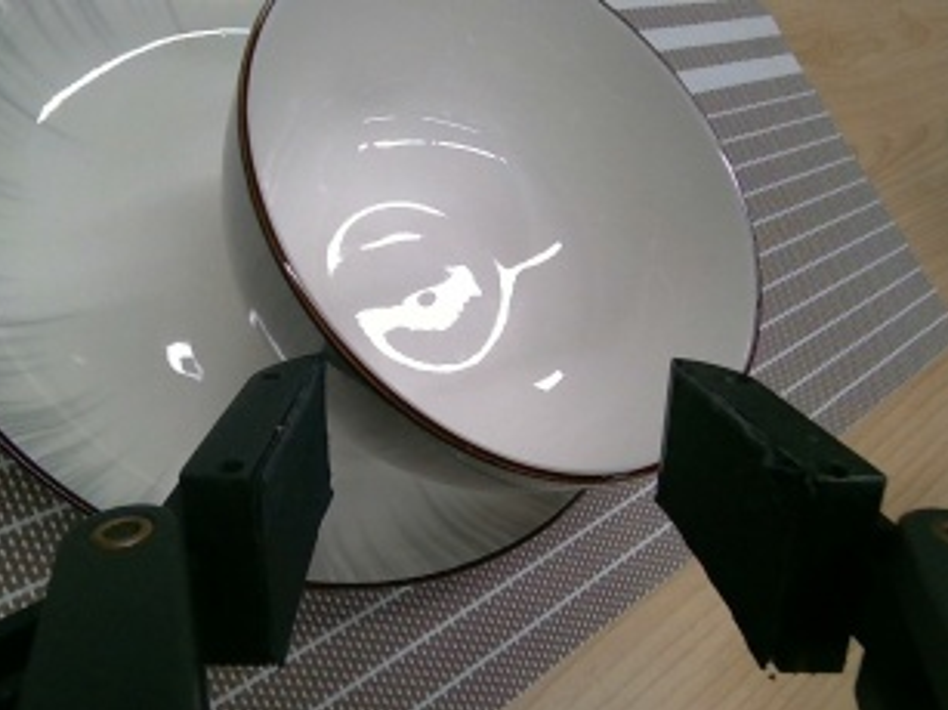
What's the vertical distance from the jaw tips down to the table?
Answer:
66 millimeters.
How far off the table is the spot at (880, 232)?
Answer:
0 millimeters.
